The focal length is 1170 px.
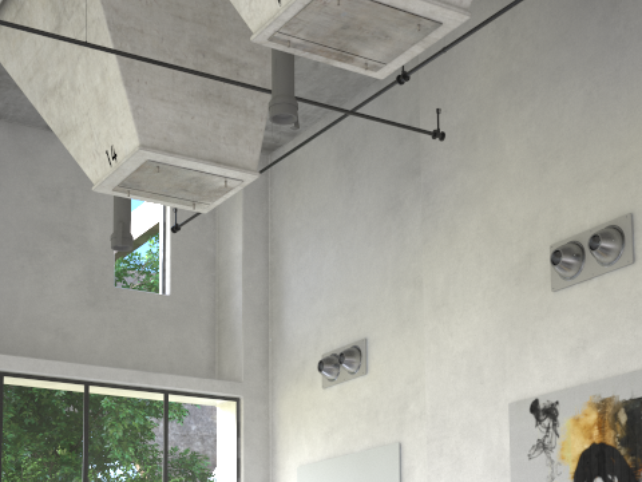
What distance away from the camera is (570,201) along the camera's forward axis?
11467mm

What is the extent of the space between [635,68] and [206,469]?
29.9m

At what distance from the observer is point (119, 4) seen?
35.8 ft

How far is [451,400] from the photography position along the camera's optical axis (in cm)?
1243

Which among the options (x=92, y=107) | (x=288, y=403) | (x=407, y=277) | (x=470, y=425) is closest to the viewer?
(x=92, y=107)

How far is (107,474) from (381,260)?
21.2 metres

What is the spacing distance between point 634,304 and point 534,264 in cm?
144

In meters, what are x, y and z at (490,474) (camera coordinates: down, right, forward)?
(2.32, 1.71, 11.67)

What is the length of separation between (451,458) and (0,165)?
776cm

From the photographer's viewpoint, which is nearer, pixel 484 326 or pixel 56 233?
pixel 484 326

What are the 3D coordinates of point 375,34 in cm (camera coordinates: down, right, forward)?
(-146, 39, 906)

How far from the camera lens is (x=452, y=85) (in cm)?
1343

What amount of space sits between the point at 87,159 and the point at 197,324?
6.08 meters

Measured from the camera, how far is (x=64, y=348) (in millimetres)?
16059

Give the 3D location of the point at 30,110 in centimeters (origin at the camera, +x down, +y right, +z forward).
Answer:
(-170, -389, 1633)

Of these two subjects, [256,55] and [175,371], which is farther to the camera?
[175,371]

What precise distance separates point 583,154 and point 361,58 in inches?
119

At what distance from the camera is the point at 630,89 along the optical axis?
36.4ft

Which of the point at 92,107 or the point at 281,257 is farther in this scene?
the point at 281,257

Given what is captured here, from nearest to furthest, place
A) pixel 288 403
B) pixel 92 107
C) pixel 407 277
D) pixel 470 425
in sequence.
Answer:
pixel 92 107, pixel 470 425, pixel 407 277, pixel 288 403

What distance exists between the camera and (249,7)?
915 cm

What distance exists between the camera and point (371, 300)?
1488 cm

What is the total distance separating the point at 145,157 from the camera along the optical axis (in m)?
10.7
